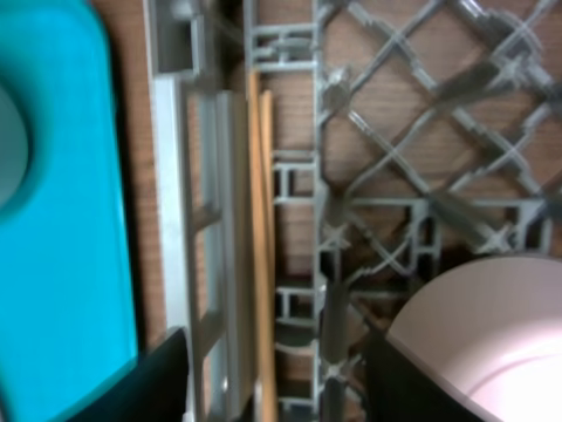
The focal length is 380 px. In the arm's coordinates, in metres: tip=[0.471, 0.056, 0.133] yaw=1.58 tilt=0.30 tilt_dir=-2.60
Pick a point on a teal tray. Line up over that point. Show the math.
Teal tray: pixel (16, 287)
Spot straight below the gripper: (311, 233)
Error right in the picture ~ -0.210 m
Error up in the picture ~ -0.050 m
Picture right, in the arm's axes = (cos(yaw), sin(yaw)) = (cos(1.58), sin(1.58)) = (-0.009, 1.000)
Picture up, in the arm's axes = (-sin(yaw), cos(yaw)) = (-1.000, -0.009)
Move = error right * picture right + error up * picture up = -0.210 * (-0.009, 1.000) + (-0.050) * (-1.000, -0.009) = (0.052, -0.210) m
Goal = tip + move = (0.471, 0.056) + (0.052, -0.210) = (0.523, -0.154) m
Distance to move = sqrt(0.052**2 + (-0.210)**2) = 0.216 m
Lined up before the move (within 0.02 m)? 0.216 >= 0.02, so no
